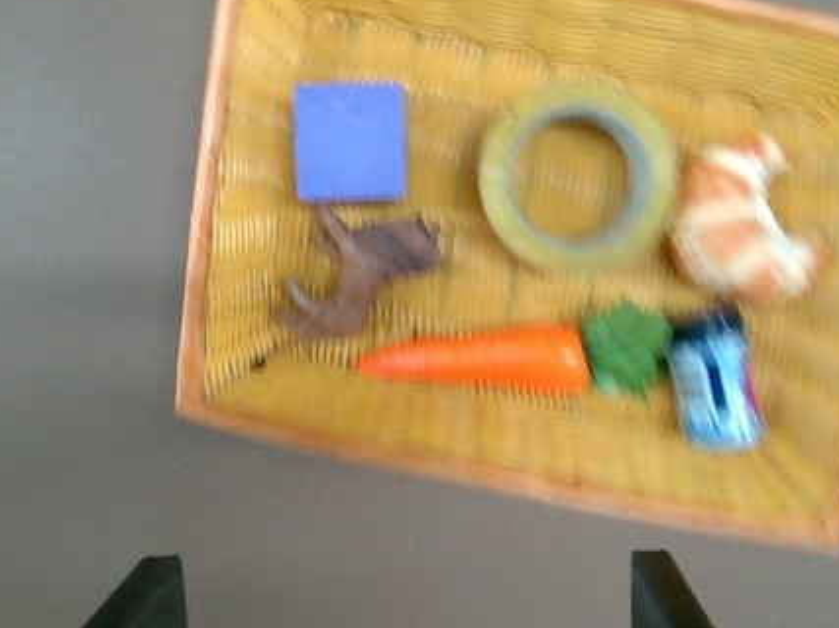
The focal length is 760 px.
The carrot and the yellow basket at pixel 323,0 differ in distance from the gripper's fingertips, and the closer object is the carrot.
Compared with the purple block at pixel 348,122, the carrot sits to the right in the photo.
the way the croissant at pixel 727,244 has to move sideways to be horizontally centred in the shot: left.
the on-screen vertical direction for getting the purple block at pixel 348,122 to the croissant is down
